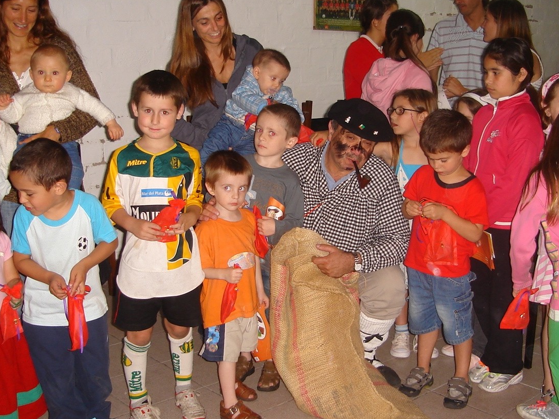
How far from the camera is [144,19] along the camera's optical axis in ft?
13.3

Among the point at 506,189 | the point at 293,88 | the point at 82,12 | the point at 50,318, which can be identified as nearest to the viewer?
the point at 50,318

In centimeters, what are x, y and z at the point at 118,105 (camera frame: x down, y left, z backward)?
(-68, 105, -408)

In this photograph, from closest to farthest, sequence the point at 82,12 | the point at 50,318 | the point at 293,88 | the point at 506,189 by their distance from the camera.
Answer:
the point at 50,318, the point at 506,189, the point at 82,12, the point at 293,88

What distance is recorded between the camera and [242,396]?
2.84 metres

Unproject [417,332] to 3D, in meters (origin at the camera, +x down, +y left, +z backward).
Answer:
(0.57, -0.64, -2.85)

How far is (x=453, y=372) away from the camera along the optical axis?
3.09m

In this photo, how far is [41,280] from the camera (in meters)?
2.20

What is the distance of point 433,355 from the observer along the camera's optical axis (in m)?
3.24

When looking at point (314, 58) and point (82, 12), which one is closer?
point (82, 12)

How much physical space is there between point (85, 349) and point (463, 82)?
3.20 m

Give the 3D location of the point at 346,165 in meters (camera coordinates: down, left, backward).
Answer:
(-0.20, -0.30, -2.76)

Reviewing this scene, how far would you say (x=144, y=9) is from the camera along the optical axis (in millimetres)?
4029

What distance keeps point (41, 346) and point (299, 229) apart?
3.57 feet

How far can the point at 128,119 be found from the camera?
4.19m

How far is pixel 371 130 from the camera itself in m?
2.69

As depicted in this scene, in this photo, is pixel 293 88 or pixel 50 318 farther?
pixel 293 88

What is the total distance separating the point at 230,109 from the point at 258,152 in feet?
1.50

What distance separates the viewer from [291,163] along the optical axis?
2.87 metres

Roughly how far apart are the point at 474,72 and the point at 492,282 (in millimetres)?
2011

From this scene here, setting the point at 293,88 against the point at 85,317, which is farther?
the point at 293,88

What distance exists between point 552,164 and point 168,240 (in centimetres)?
148

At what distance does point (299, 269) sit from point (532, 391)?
1.31 m
